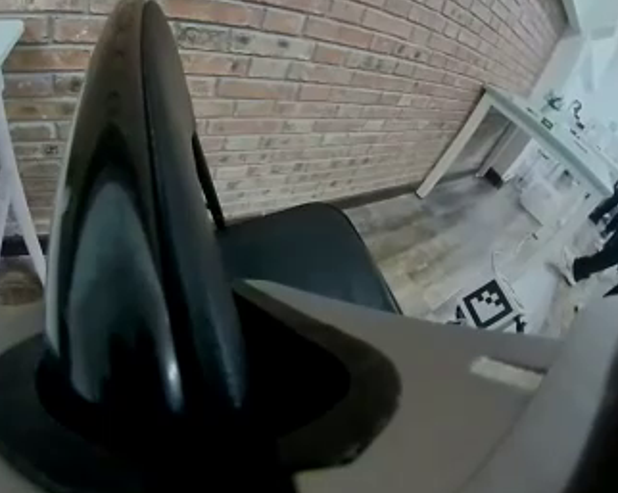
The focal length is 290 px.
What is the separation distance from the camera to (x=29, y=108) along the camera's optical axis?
1.106ft

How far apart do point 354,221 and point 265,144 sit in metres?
0.762

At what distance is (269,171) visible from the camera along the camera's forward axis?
3.099 feet

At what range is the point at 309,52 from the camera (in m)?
0.633

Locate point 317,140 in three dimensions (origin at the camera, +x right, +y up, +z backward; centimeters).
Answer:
(4.2, 34.0, -95.2)

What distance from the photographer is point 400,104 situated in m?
1.060

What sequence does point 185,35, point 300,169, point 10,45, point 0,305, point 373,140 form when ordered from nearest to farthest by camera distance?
1. point 10,45
2. point 185,35
3. point 0,305
4. point 300,169
5. point 373,140

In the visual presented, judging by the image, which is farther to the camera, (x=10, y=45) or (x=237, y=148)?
(x=237, y=148)

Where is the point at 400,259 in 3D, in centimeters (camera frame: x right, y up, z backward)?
(42.1, -7.1, -147.3)

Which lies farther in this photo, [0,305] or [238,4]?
[0,305]

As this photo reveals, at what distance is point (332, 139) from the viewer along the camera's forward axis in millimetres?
992

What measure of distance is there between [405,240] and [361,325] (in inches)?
61.71

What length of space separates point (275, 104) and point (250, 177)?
0.911 ft

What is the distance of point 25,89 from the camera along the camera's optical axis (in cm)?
30.3

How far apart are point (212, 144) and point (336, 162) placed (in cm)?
55.9

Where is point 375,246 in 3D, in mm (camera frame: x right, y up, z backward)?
(303, -5, -1452)

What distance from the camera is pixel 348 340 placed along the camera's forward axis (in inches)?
3.32

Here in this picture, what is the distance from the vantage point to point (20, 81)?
0.933 feet

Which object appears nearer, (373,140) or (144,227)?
(144,227)

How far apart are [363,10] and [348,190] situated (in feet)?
2.778

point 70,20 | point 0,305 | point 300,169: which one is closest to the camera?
point 70,20

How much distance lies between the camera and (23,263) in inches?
25.07
